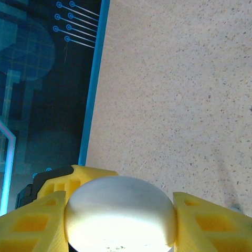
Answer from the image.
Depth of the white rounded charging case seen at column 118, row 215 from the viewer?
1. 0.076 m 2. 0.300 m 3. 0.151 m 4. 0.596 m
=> 1.
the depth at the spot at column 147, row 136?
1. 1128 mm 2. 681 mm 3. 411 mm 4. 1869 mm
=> 3.
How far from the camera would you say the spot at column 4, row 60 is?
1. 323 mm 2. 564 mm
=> 2.
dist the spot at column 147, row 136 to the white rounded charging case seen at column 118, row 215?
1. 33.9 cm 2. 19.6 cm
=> 1.
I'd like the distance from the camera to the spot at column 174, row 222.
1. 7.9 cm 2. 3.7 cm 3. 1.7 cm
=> 1.
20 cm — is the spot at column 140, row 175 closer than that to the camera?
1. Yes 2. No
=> 2.
